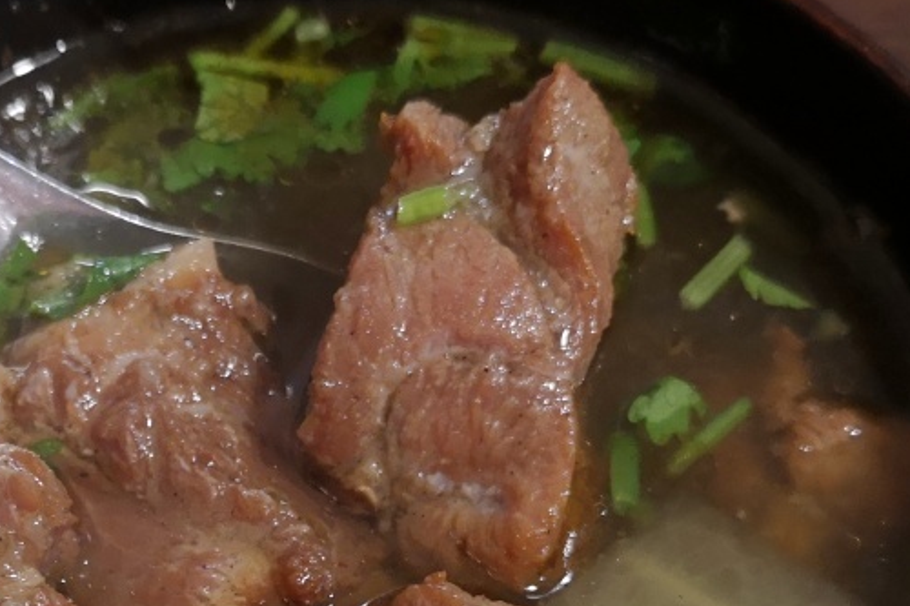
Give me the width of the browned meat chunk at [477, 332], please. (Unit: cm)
2.8 cm.

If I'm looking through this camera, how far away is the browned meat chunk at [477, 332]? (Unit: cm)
22.2 cm.

